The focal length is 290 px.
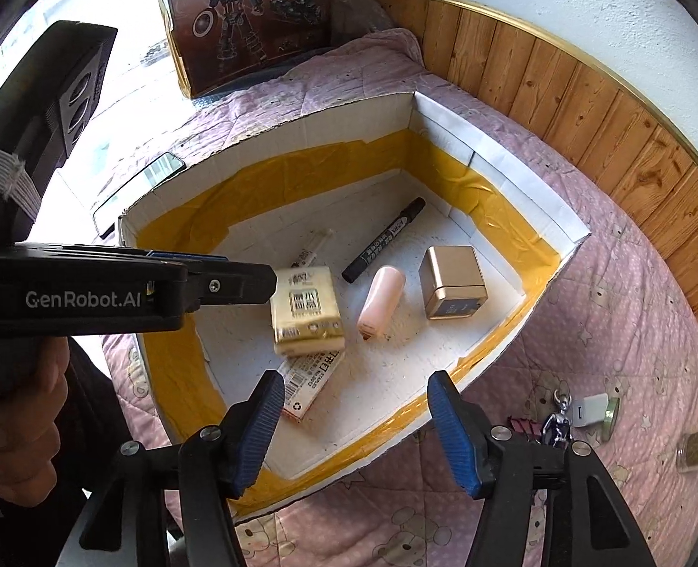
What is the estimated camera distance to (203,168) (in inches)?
7.82

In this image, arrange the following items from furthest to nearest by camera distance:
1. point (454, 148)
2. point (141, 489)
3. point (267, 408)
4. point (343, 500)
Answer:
1. point (454, 148)
2. point (343, 500)
3. point (267, 408)
4. point (141, 489)

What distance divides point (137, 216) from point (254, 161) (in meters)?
0.108

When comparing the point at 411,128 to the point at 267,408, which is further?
the point at 411,128

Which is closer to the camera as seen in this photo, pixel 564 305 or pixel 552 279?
pixel 552 279

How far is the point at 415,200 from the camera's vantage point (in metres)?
0.324

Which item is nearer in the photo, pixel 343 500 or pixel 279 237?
pixel 343 500

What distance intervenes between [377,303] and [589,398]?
0.801ft

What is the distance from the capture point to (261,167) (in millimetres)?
234

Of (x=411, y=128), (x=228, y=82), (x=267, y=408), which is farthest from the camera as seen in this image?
(x=228, y=82)

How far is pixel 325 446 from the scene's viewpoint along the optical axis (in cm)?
20.8

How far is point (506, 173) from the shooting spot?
0.221 meters

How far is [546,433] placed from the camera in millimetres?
204

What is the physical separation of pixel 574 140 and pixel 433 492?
623 mm

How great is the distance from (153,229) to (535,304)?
285mm

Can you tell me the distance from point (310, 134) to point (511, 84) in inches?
19.94

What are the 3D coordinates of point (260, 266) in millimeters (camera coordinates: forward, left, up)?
(134, 42, 8)

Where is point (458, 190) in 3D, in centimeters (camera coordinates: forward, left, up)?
(28.5, -11.6, 10.0)

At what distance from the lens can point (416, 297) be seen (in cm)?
27.3

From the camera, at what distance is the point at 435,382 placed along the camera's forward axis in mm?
106

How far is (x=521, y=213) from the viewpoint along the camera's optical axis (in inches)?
9.00

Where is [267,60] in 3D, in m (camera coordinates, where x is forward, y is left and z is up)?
(0.583, 0.216, 0.590)

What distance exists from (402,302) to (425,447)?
13.3 cm
